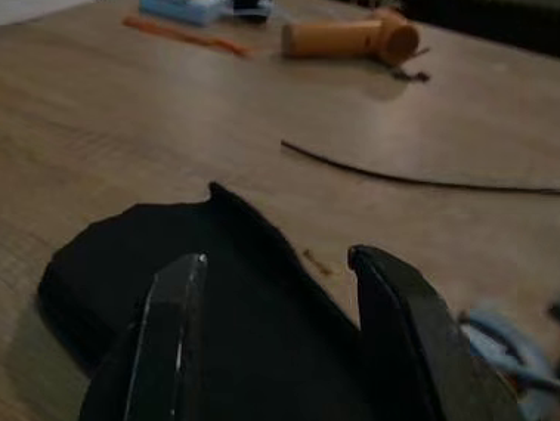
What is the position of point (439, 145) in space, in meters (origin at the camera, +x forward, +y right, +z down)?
(0.410, 0.106, -0.043)

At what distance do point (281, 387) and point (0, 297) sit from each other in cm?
11.9

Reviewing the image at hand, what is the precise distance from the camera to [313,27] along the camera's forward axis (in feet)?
1.658

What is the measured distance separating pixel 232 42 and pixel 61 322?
14.24 inches

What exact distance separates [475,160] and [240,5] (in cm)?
29.5

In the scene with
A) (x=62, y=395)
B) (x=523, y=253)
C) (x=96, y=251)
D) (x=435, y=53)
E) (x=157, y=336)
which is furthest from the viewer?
(x=435, y=53)

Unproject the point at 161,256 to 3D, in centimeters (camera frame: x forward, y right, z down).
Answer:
(25.0, -4.9, 1.9)

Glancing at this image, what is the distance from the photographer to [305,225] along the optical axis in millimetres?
308

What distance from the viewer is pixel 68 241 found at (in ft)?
0.884

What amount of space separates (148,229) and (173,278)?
17.3 centimetres

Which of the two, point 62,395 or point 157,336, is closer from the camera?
point 157,336

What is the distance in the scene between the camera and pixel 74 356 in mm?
218

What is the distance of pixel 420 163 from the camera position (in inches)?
15.07

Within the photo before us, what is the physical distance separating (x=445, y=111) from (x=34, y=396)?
0.362 m

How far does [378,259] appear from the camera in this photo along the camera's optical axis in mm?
101

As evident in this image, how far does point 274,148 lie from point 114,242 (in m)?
0.147

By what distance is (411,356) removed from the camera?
0.079 m

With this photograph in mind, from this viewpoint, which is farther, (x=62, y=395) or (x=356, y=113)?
(x=356, y=113)

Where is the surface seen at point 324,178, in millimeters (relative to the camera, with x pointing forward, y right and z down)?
(350, 25, -19)

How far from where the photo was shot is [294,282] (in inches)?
9.52

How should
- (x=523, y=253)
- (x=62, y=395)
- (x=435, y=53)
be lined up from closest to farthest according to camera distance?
(x=62, y=395) < (x=523, y=253) < (x=435, y=53)

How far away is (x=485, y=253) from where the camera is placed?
31.0 centimetres

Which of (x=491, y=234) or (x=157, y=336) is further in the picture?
(x=491, y=234)
